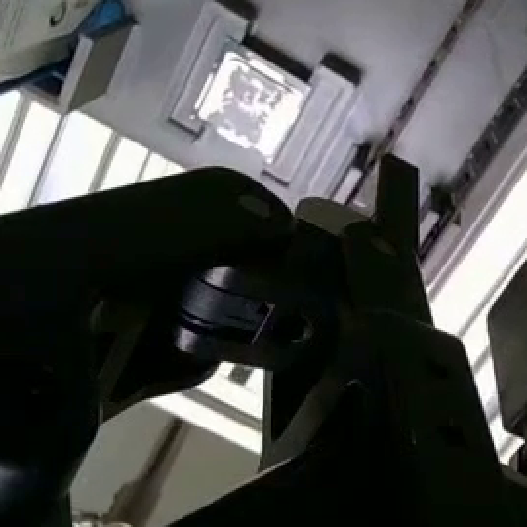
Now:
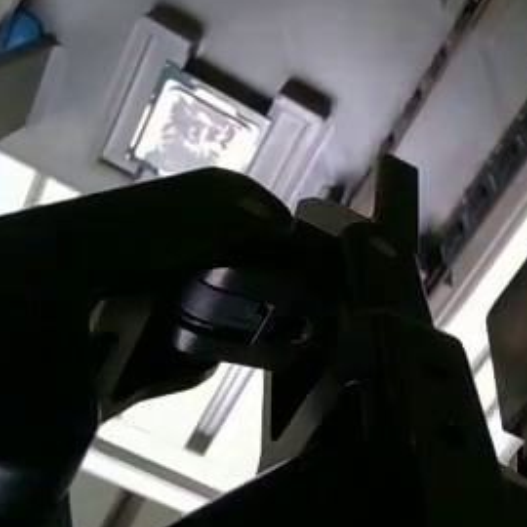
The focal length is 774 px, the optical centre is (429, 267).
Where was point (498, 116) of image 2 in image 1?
[499, 84]
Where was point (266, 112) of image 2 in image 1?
[308, 79]
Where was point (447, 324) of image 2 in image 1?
[456, 269]
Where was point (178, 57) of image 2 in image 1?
[237, 33]
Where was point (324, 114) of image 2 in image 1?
[356, 81]
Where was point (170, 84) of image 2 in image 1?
[230, 56]
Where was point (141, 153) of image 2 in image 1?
[204, 114]
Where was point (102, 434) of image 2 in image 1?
hidden
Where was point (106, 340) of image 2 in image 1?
on the gripper
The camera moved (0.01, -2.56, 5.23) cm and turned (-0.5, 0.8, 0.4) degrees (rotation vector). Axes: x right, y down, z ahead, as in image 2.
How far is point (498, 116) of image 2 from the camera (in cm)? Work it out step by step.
Match in image 1: (499, 84)
Lens distortion: small
Without the rotation = (499, 84) rotated by (0.5, -0.8, -0.4) degrees = (487, 77)
Shift in y = 77 − 116 = -39 px
Pixels from centre = 77 − 267 = -190 px
Depth = (focal length × move down − pixels from centre × move ahead) ÷ shift = (774 × (-2.56) − (-190) × 5.23) ÷ (-39) = (-1981.44 − (-993.7)) ÷ (-39) = -987.74 ÷ (-39) = 25.3 cm
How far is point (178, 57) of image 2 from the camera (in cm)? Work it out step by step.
Match in image 1: (237, 33)
Lens distortion: small
Without the rotation = (237, 33) rotated by (0.5, -0.8, -0.4) degrees = (223, 26)
Shift in x = 223 − 178 = 45 px
Pixels from centre = 223 − 429 = -206 px
Depth = (focal length × move right − pixels from centre × move ahead) ÷ shift = (774 × 0.01 − (-206) × 5.23) ÷ 45 = (7.74 − (-1077.38)) ÷ 45 = 1085.12 ÷ 45 = 24.1 cm
